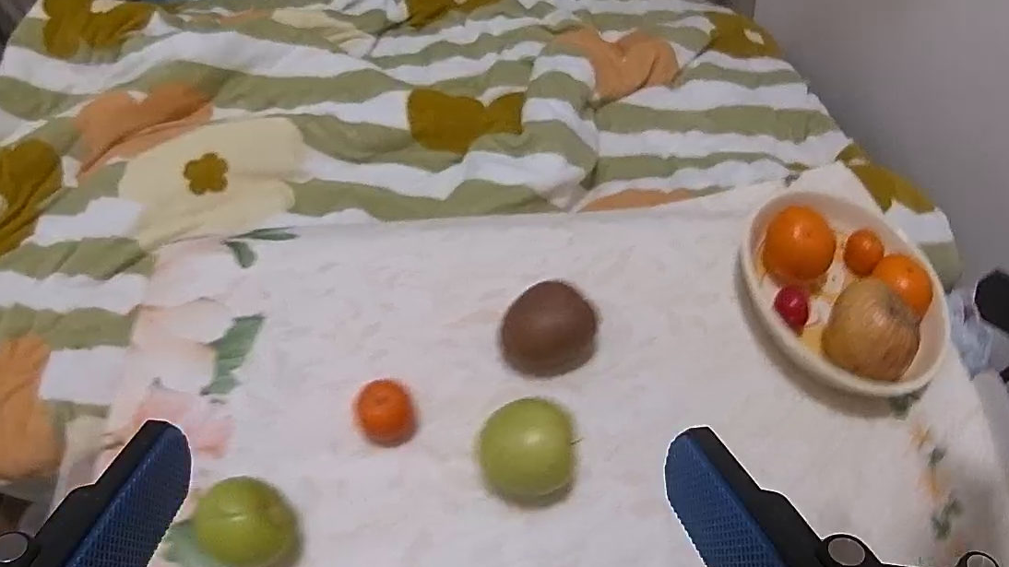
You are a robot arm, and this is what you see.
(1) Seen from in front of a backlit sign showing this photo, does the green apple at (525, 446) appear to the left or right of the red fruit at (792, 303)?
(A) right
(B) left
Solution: B
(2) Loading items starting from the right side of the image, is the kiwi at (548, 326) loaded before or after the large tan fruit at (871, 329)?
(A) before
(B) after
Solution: B
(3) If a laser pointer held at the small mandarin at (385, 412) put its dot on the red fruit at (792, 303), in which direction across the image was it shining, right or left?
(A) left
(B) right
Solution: B
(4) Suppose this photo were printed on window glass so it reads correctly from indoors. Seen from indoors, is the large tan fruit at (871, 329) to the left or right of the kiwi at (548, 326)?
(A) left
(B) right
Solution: B
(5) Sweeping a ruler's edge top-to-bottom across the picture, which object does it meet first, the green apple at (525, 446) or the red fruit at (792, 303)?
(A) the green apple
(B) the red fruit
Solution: B
